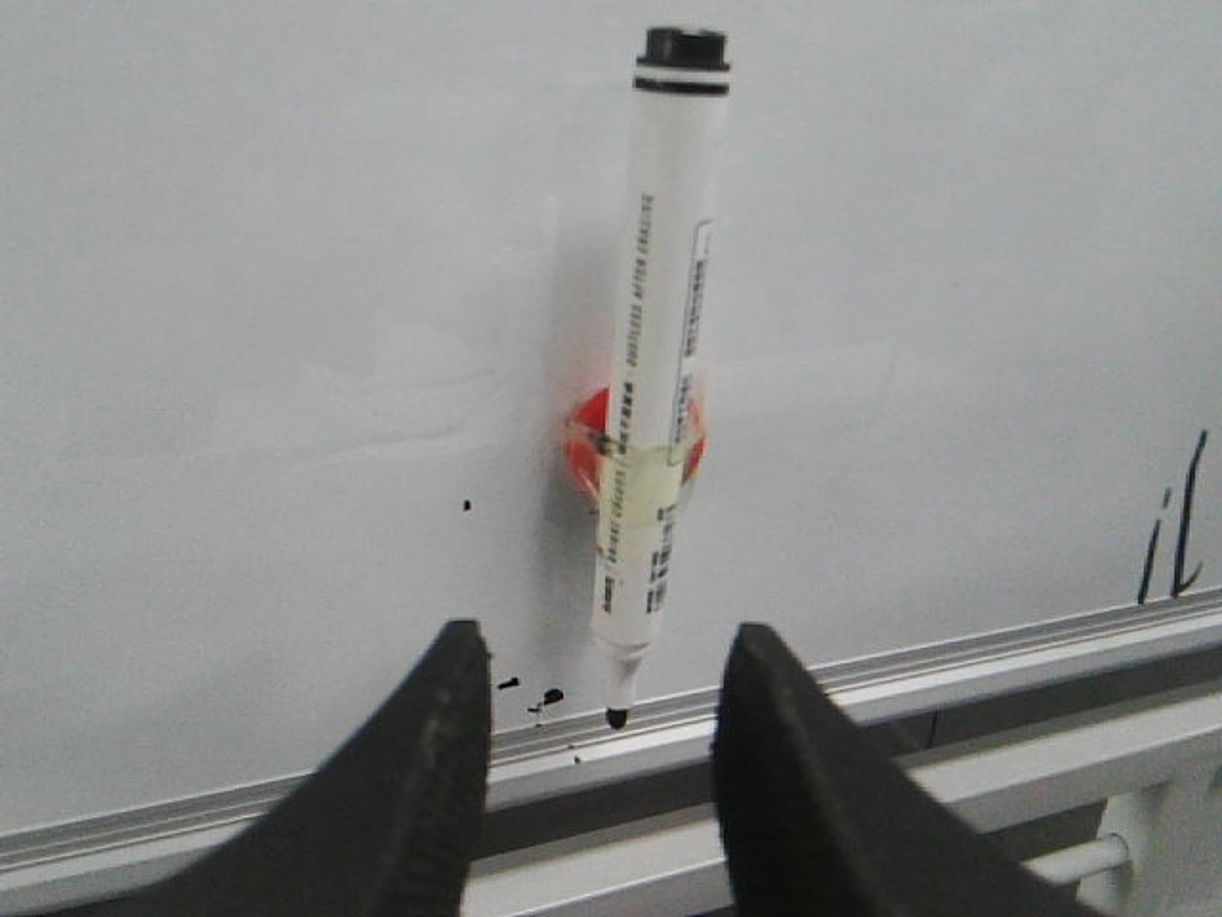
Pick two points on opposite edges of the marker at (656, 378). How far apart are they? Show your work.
Real size ≈ 1.4 cm
Edge pixels: (612, 375), (692, 382)
Apparent size = √((692 − 612)² + (382 − 375)²) = 80 px
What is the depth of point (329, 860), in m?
0.066
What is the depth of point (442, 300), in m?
0.172
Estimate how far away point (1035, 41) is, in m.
0.189
